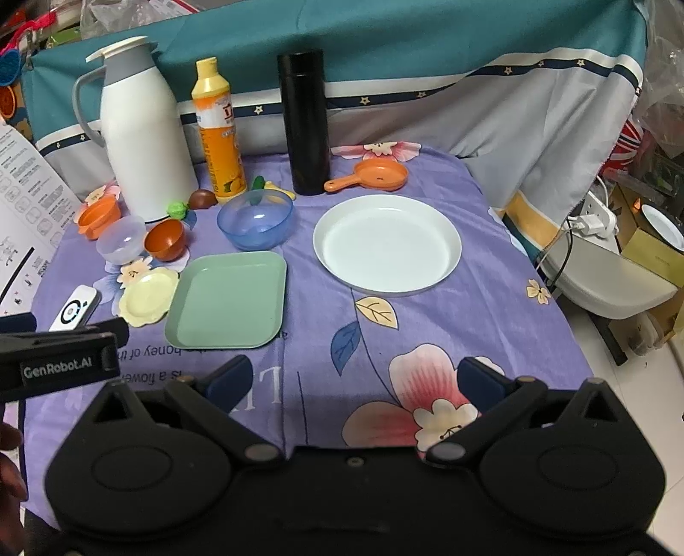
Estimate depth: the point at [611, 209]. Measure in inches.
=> 21.3 inches
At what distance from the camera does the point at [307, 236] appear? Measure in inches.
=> 16.7 inches
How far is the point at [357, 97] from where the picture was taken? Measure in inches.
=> 17.5 inches
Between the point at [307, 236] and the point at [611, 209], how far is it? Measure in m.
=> 0.678 meters
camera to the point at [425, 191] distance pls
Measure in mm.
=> 503 millimeters
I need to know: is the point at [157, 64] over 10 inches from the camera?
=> yes
